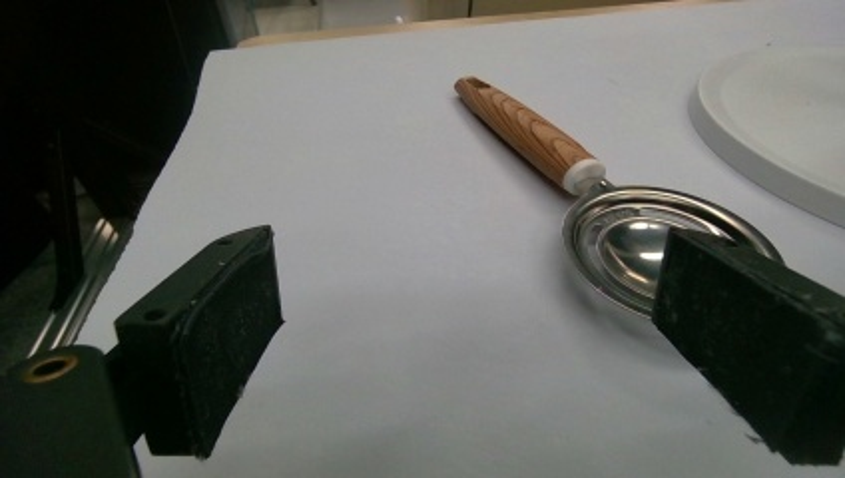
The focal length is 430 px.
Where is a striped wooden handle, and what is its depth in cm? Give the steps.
Pixel: (529, 136)
Edges: (508, 145), (533, 111)
Size in the image = √((533 - 508)² + (145 - 111)²) = 42 px
True size ≈ 2.1 cm
Distance = focal length × true size / size in the image = 430 × 2.1 / 42 = 21.5 cm
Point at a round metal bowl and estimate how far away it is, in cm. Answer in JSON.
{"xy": [652, 239], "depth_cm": 16.1}
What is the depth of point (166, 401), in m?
0.065
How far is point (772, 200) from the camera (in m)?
0.193
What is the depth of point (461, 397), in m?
0.132
